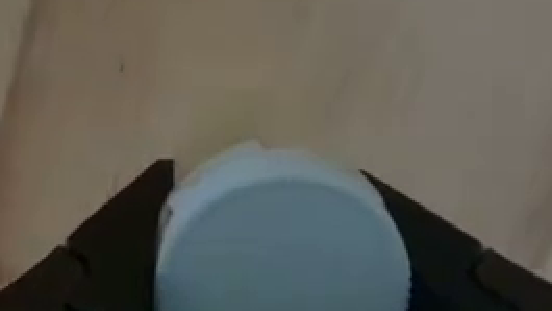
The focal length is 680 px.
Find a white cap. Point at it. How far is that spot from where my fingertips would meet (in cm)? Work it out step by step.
Where the fingertips would meet: pixel (259, 202), depth ≈ 11.0 cm
White cap: pixel (282, 274), depth ≈ 7.1 cm
Ahead = object depth - fingertip depth = 7.1 - 11.0 = -3.9 cm
Right of the fingertips ≈ -0.1 cm
Down from the fingertips ≈ 0.1 cm
Distance = sqrt(ahead^2 + right^2 + down^2) = sqrt((-3.9)^2 + (-0.1)^2 + 0.1^2) = 3.9 cm
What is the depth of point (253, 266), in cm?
7.1
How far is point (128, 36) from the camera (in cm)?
15.7
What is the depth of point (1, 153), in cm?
16.3
